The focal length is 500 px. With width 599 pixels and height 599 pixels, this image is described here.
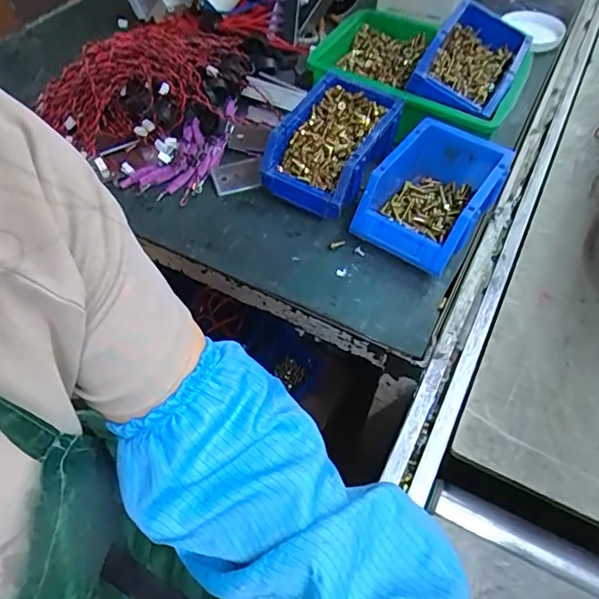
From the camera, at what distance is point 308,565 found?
0.266 meters

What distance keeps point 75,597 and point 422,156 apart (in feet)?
1.692

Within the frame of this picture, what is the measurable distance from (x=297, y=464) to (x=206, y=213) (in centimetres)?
35.0

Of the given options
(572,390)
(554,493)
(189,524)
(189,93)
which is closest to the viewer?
(189,524)

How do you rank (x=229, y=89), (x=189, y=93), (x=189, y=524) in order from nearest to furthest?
(x=189, y=524), (x=189, y=93), (x=229, y=89)

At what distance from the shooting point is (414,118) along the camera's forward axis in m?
0.599

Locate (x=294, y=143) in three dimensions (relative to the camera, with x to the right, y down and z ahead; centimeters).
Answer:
(-0.6, -17.0, 54.9)

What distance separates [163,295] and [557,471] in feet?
1.183

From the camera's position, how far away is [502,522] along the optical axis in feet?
1.389

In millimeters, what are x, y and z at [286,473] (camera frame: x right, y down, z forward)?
(-7, 102, 293)

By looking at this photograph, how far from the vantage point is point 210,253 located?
537mm

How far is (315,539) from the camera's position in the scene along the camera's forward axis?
0.897 feet

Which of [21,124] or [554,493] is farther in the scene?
[554,493]

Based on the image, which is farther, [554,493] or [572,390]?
[572,390]

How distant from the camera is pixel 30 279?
207mm

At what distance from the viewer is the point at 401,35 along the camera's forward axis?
26.80 inches

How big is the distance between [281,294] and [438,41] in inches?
13.63

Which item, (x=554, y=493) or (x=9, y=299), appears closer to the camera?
(x=9, y=299)

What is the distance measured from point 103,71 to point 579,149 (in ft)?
2.051

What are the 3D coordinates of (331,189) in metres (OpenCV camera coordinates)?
(0.035, -0.118, 0.537)

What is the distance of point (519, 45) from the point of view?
2.084ft

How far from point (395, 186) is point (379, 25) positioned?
27.9cm

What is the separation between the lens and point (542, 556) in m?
0.405
